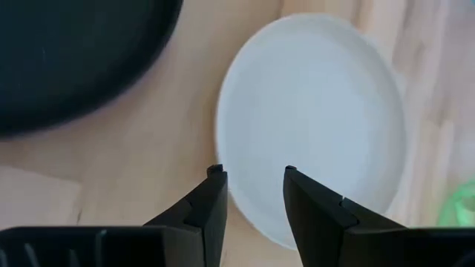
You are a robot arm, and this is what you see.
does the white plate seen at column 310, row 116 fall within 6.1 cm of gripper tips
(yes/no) no
